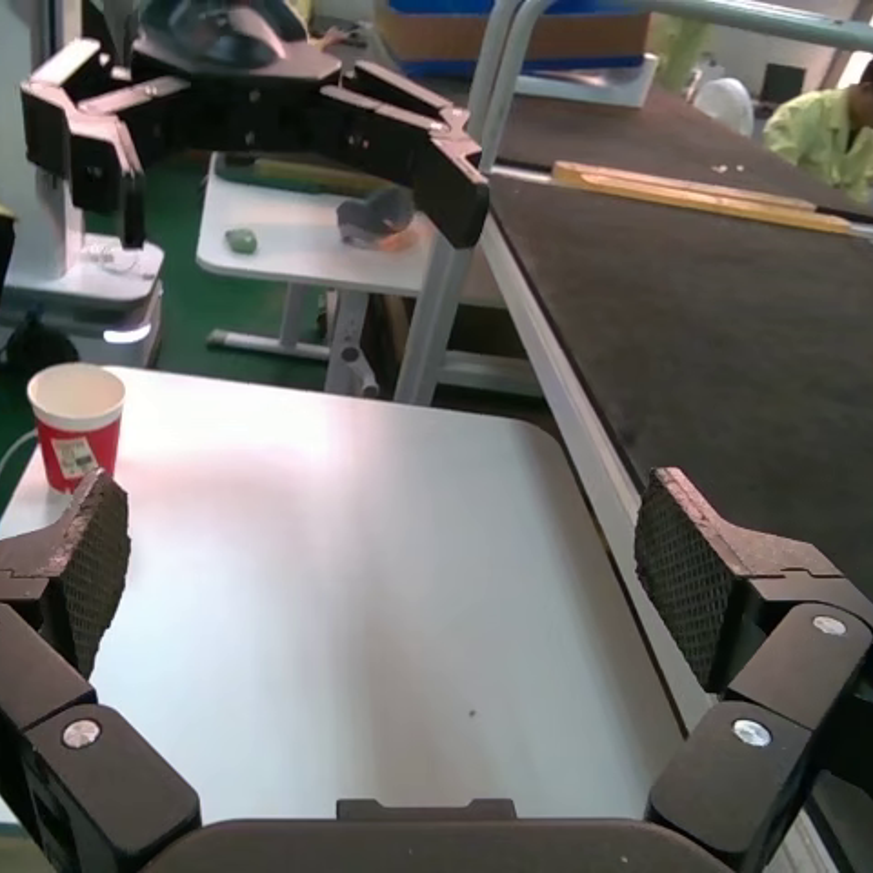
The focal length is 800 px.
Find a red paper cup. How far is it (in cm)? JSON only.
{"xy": [75, 422], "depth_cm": 70.3}
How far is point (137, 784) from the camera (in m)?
0.075
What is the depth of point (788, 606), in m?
0.108
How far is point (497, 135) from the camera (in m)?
1.025
